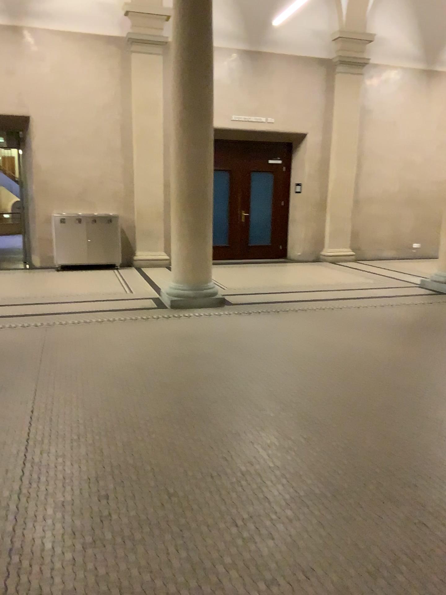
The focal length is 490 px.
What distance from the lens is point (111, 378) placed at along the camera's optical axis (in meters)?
3.72

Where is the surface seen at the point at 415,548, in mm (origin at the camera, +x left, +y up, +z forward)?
(-778, -1034, 1987)

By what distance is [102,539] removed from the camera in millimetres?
2004

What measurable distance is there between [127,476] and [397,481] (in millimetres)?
1333

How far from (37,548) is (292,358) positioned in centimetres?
275

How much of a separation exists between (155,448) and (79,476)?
44 cm

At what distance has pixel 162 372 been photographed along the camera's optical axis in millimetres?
3889

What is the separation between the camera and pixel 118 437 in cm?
284

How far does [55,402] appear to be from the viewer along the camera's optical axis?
3301mm

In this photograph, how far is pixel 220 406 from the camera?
327 centimetres

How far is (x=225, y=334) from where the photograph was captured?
195 inches

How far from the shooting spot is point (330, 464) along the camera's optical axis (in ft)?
8.50

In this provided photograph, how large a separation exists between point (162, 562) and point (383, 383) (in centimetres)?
238

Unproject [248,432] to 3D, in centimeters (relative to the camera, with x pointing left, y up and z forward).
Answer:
(-16, -84, 294)

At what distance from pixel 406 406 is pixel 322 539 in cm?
156

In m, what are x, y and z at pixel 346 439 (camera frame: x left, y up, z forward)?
(-0.72, -0.86, 2.87)

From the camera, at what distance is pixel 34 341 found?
463 centimetres

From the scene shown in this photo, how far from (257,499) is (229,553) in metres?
0.37
